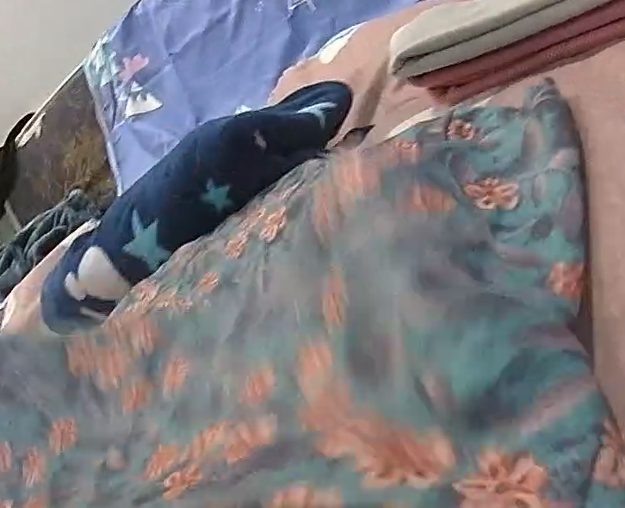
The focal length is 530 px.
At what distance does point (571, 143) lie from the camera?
0.514 ft

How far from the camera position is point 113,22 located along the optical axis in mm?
1164

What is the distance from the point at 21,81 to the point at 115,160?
569 millimetres

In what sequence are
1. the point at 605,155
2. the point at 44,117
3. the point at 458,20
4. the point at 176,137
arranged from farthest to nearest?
the point at 44,117 > the point at 176,137 > the point at 458,20 > the point at 605,155

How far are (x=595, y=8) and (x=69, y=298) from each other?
50.7cm

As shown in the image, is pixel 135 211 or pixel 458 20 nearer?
pixel 458 20

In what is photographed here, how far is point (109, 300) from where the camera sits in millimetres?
484

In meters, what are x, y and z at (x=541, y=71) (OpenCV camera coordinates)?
(0.108, -0.094, 0.233)

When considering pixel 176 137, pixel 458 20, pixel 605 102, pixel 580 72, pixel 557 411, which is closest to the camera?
pixel 557 411

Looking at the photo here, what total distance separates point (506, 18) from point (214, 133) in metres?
0.22

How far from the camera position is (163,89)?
3.554ft

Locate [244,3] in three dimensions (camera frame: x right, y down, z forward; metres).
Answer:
(-0.149, -0.498, 0.965)

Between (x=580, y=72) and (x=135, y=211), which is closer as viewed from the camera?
(x=580, y=72)

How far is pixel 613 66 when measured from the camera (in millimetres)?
194

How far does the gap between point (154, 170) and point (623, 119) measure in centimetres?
35.6

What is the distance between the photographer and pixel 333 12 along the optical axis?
897 mm

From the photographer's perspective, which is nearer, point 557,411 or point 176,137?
point 557,411

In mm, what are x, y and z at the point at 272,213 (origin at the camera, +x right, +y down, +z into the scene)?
(-22, -22, 289)

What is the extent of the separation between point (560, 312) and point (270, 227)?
0.19 meters

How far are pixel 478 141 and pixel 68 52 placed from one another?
1367mm

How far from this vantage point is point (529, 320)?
11.5cm

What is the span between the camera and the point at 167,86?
107.6cm

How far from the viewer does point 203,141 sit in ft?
1.24
